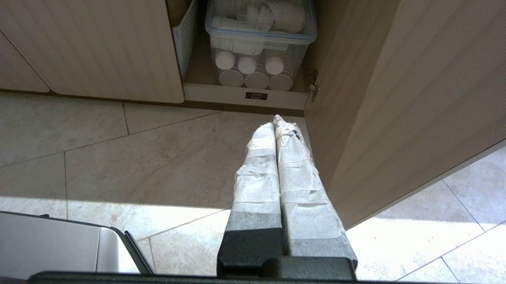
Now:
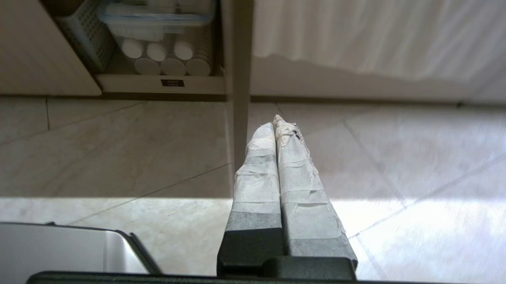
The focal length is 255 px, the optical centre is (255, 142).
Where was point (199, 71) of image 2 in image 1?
[280, 86]
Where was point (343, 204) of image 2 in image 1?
[422, 224]
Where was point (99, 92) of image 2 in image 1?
[181, 100]
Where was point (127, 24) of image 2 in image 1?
[234, 38]
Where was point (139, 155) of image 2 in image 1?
[220, 165]
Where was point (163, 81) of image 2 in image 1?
[247, 93]
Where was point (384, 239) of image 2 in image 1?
[468, 263]
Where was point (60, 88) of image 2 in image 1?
[145, 94]
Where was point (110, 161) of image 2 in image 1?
[192, 170]
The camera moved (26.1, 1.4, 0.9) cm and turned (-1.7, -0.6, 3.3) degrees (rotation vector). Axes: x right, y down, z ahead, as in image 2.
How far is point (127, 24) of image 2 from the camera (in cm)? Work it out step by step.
In image 1: (234, 38)
Lens distortion: small
With the camera's turn undone = (234, 38) rotated by (1.7, 0.6, -3.3) degrees = (230, 31)
Shift in x = 230 − 127 = 103 px
Pixels from centre = 230 − 255 = -25 px
Depth = (focal length × move right − pixels from centre × move ahead) / shift = (255 × 26.1 − (-25) × 0.9) / 103 = (6655.5 − (-22.5)) / 103 = 6678 / 103 = 64.8 cm
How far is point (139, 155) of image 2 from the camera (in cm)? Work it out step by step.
In image 1: (220, 165)
Lens distortion: small
With the camera's turn undone = (220, 165) rotated by (1.7, 0.6, -3.3) degrees = (224, 159)
Shift in x = 224 − 139 = 85 px
Pixels from centre = 224 − 255 = -31 px
Depth = (focal length × move right − pixels from centre × move ahead) / shift = (255 × 26.1 − (-31) × 0.9) / 85 = (6655.5 − (-27.9)) / 85 = 6683.4 / 85 = 78.6 cm
